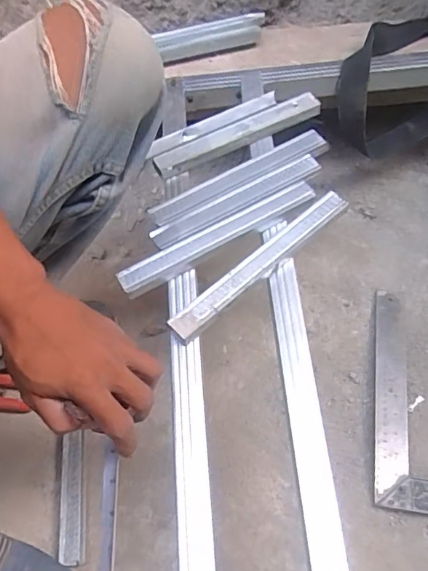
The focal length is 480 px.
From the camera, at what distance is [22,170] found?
0.397m

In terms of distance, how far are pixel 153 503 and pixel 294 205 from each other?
0.364m

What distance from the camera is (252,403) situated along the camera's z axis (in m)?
0.596

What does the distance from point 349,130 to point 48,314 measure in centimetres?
53.9

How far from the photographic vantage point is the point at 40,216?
416mm

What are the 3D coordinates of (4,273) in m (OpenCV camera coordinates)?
(-0.149, -0.007, 0.349)

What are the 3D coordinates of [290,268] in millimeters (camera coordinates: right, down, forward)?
(82, -16, 506)

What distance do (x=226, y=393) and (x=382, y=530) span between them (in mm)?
243

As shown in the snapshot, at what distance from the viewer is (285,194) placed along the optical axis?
1.763ft

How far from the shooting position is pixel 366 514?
1.701ft

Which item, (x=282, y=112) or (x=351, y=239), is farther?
(x=351, y=239)

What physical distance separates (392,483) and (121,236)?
518mm

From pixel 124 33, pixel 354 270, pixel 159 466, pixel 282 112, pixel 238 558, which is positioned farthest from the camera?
pixel 354 270

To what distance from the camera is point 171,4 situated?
0.790 meters

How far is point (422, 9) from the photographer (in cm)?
77.9

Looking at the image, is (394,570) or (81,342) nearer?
(81,342)

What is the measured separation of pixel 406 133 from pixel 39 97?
0.571 m

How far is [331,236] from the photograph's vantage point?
0.731m

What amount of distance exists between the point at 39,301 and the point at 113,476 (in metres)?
0.150

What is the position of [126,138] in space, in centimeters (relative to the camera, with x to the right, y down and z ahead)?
(-7.0, -11.6, 40.5)

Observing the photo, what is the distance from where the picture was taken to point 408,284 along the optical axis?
69.9 cm

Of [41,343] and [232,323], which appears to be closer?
[41,343]

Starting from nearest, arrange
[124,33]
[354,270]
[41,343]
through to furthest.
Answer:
[41,343] → [124,33] → [354,270]
